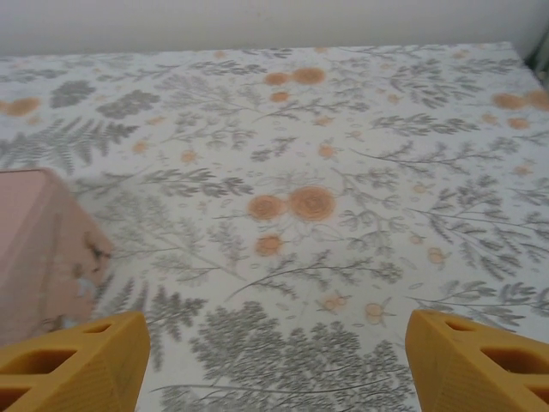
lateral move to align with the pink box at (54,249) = left 13.9 cm
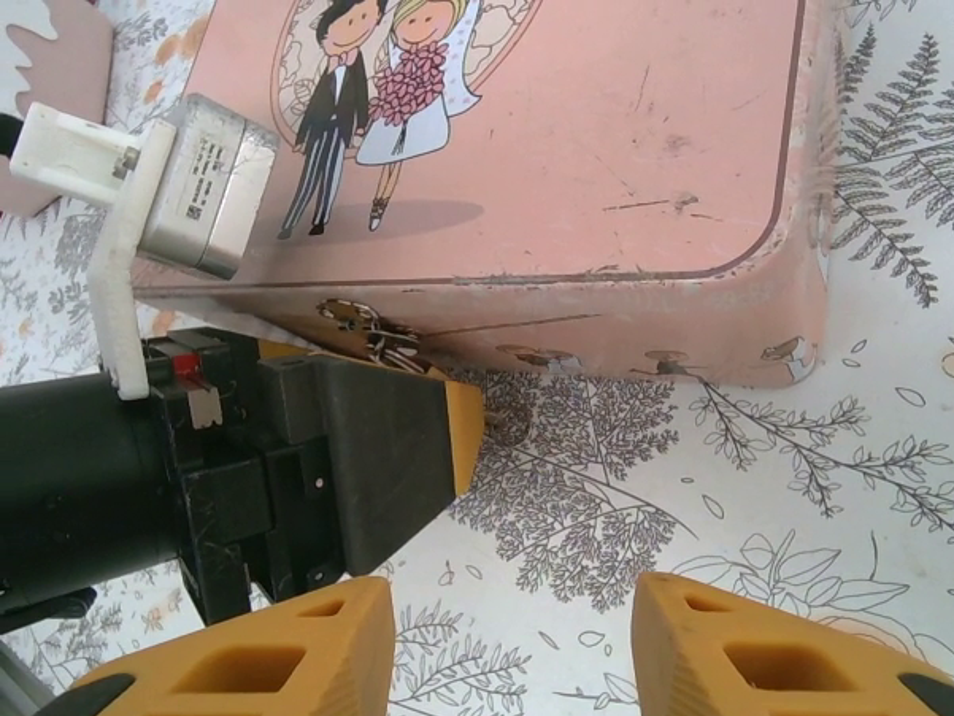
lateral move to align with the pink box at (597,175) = right 2.0 cm
